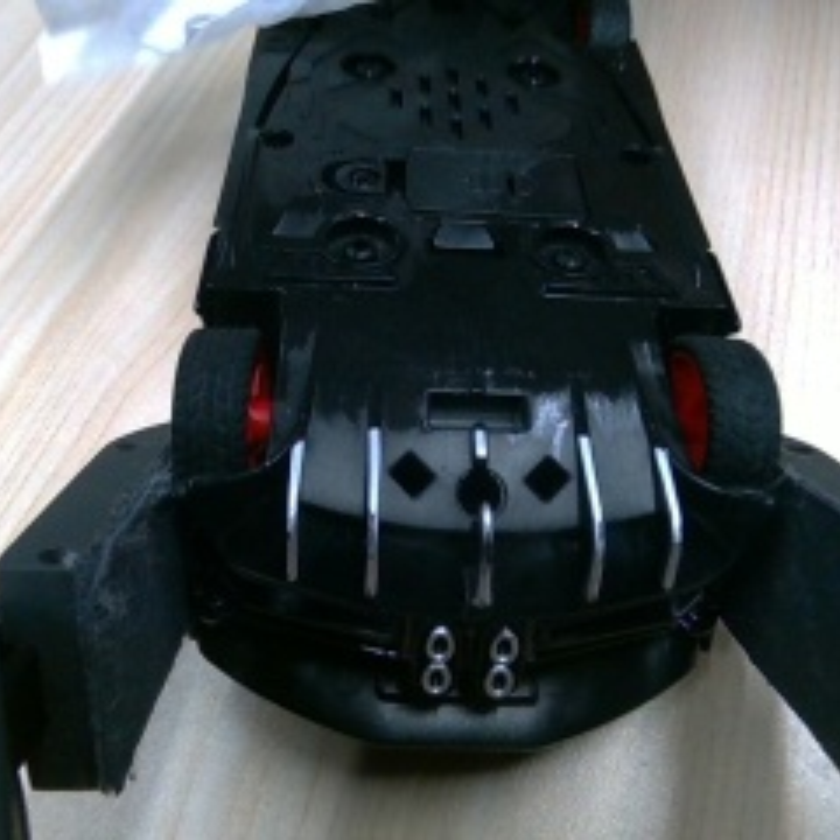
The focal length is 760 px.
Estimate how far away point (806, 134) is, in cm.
14.8
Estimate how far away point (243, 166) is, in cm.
9.5
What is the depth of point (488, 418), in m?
0.071
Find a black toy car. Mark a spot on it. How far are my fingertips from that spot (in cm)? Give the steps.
Where the fingertips would meet: at (453, 463), depth ≈ 11.2 cm
Black toy car: at (481, 418), depth ≈ 7.1 cm
Forward = object depth - fingertip depth = 7.1 - 11.2 = -4.1 cm
Right of the fingertips ≈ -0.1 cm
Down from the fingertips ≈ -0.7 cm
Total distance = √(forward² + right² + down²) = √((-4.1)² + (-0.1)² + (-0.7)²) = 4.2 cm
